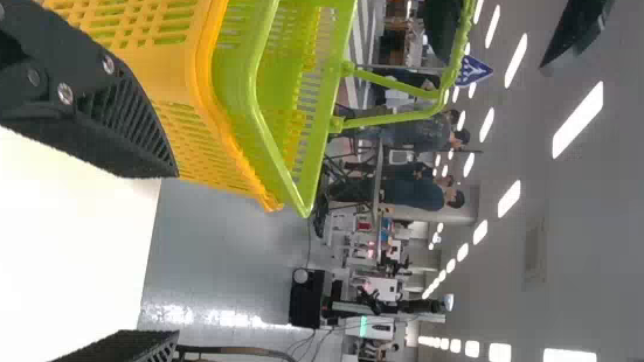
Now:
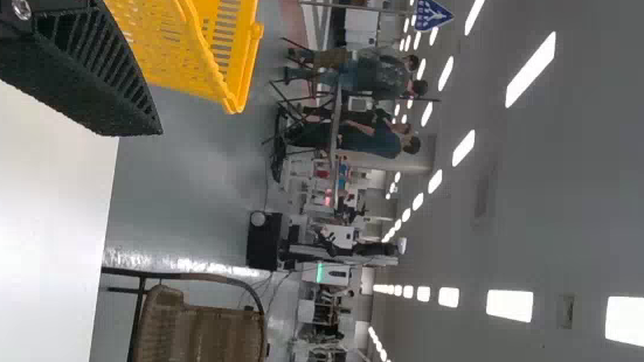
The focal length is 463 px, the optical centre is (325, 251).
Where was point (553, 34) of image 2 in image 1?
[600, 83]
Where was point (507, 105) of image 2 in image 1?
[554, 156]
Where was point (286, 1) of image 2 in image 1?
hidden
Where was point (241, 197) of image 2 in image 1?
[283, 253]
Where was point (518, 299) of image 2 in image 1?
[579, 360]
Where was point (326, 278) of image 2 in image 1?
[370, 332]
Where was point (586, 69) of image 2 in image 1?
[639, 118]
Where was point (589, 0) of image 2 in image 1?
[638, 50]
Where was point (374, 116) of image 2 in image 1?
[416, 170]
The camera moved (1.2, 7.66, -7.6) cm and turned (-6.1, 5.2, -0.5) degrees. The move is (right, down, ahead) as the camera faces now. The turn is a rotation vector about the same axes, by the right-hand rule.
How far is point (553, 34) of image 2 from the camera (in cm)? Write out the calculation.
Same point in image 1: (600, 83)
Lens distortion: small
With the camera's turn undone = (600, 83) rotated by (6.1, -5.2, 0.5) degrees = (558, 37)
Shift in x = 558 - 553 = 5 px, too small to triangulate
Depth by eye: about 419.6 cm
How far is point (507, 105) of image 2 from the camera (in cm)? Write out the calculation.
Same point in image 1: (554, 156)
Lens distortion: small
With the camera's turn undone = (554, 156) rotated by (6.1, -5.2, 0.5) degrees = (510, 110)
Shift in y = 110 - 105 = 5 px, too small to triangulate
Depth by eye: about 516.1 cm
